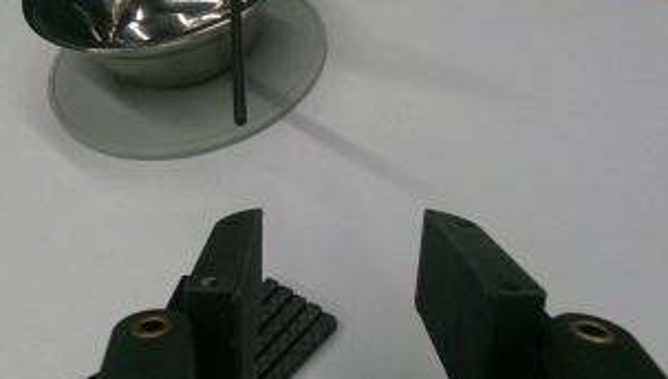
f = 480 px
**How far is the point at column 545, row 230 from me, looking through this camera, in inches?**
Around 7.8 inches

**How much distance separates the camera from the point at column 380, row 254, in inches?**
Around 7.6 inches

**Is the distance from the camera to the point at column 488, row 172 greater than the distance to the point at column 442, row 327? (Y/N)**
Y

